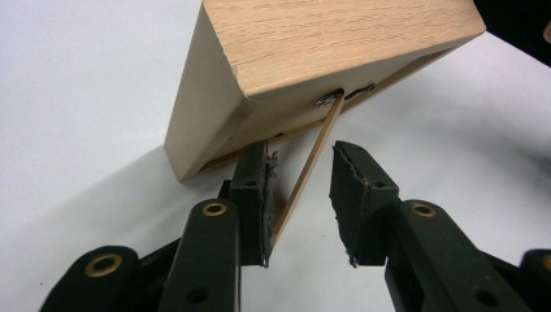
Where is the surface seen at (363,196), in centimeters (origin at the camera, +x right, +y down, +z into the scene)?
(2.3, 1.0, 7.3)

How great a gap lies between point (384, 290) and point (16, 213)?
0.196m

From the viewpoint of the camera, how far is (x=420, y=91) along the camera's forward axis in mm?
284

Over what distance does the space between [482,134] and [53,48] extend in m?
0.372

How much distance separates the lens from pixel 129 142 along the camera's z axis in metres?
0.177

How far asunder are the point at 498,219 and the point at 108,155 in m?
0.274

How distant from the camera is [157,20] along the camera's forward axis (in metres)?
0.257

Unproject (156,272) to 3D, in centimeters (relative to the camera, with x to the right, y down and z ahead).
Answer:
(-2.7, 2.6, 6.3)

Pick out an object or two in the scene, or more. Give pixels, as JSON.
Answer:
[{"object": "thin prop leg", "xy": [311, 161]}]

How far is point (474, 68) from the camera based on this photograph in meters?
0.341

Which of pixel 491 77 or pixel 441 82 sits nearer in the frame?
pixel 441 82

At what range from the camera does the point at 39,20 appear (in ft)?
0.730

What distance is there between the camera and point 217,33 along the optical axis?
0.210 feet

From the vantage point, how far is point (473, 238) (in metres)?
0.193

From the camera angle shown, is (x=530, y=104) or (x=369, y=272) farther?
(x=530, y=104)

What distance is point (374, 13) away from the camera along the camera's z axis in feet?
0.309

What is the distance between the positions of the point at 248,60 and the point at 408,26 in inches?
2.77

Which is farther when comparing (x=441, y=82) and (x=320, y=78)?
(x=441, y=82)
